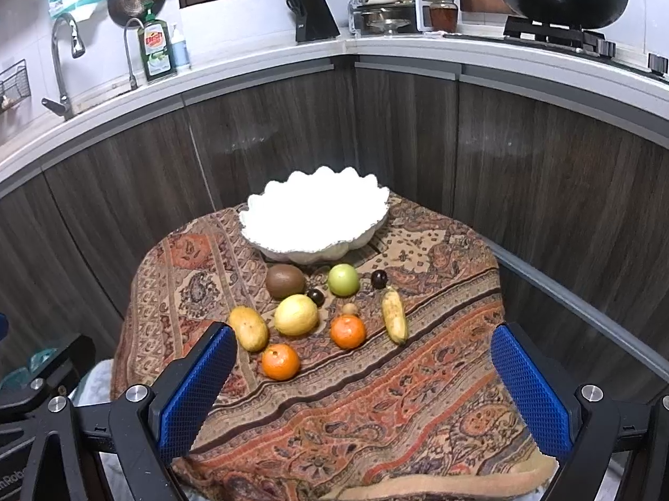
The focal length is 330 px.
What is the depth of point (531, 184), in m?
0.505
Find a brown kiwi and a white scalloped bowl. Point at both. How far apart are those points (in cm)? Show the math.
Brown kiwi: at (283, 280), depth ≈ 48.3 cm
White scalloped bowl: at (306, 218), depth ≈ 67.3 cm
Difference in the image plane ≈ 10.1 cm
Depth difference = 67.3 − 48.3 = 19.0 cm
Total distance = √(difference in the image plane² + depth difference²) = √(10.1² + 19.0²) = 21.5 cm
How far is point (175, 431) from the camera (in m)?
0.062
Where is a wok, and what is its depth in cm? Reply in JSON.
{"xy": [580, 3], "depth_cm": 40.0}
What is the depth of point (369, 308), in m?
0.474
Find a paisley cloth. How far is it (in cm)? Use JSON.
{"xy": [380, 433], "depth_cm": 31.3}
